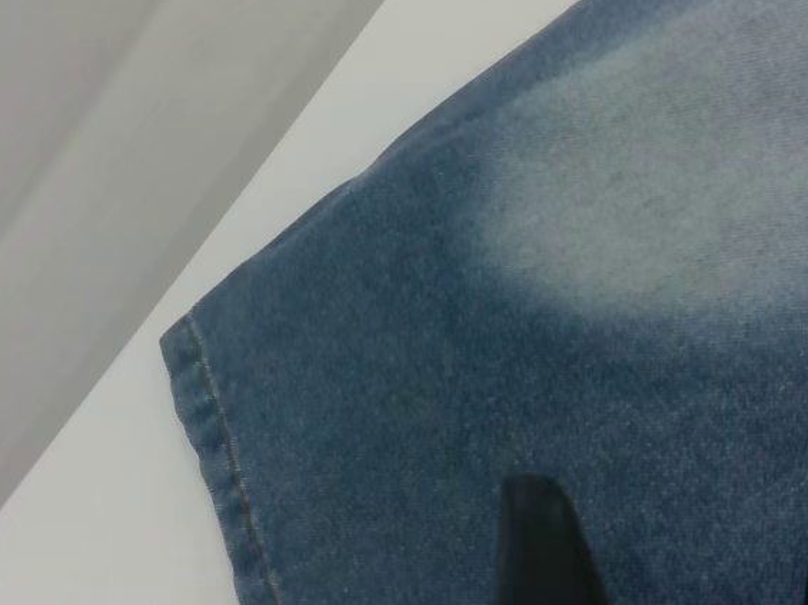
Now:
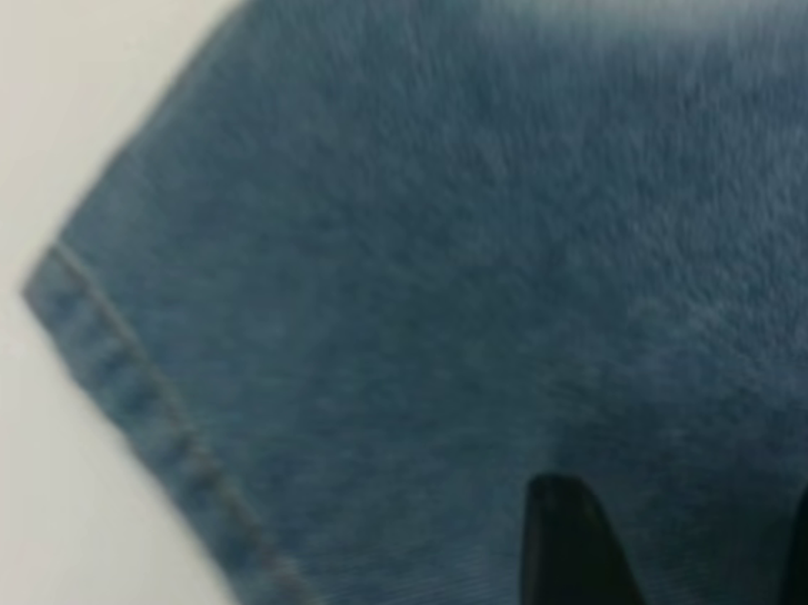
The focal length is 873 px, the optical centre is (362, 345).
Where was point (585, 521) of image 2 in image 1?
on the gripper
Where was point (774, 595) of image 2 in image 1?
moved
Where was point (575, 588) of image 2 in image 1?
on the gripper
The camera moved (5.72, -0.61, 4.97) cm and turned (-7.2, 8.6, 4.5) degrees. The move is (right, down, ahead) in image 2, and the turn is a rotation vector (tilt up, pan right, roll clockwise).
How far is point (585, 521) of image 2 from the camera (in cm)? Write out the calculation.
In image 1: it moves with the camera, so can't triangulate
Estimated depth ~ 10.8 cm
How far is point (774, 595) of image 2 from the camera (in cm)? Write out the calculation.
In image 1: it moved, so can't triangulate
Estimated depth ~ 13.0 cm
